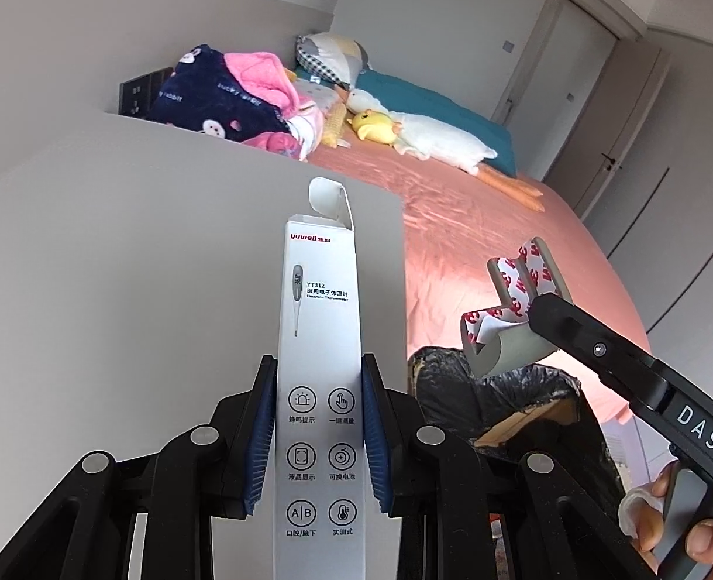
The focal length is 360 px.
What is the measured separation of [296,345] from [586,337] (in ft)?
0.365

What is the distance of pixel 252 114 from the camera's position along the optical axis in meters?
0.563

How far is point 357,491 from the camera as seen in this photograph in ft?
0.311

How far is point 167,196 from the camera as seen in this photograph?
33.0cm

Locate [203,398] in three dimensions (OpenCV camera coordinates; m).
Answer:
(-0.095, 0.070, 0.207)

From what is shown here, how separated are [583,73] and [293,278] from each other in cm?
495.3

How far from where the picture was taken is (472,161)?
162.2cm

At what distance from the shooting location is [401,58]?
2.502 meters

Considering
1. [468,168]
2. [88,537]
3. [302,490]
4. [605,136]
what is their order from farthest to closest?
[605,136]
[468,168]
[302,490]
[88,537]

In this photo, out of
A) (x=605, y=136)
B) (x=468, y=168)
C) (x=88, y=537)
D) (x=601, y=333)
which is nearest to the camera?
(x=88, y=537)

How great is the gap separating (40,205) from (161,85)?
0.433 meters

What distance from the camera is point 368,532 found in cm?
18.3

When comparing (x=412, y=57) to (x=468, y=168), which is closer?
(x=468, y=168)

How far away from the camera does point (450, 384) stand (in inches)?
18.18

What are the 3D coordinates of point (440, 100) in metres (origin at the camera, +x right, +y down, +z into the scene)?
(0.509, -1.084, 1.842)

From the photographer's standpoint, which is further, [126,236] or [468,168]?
[468,168]

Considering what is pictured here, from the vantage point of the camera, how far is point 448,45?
240.0 cm

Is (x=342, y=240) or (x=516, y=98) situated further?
(x=516, y=98)

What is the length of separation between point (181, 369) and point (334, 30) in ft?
9.868

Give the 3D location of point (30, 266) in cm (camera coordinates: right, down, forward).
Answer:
(-26.7, -1.9, 20.7)

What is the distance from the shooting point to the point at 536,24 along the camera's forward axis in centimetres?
217.2

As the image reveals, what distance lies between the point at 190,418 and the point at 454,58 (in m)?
3.173

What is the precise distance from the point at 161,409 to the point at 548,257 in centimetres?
23.9
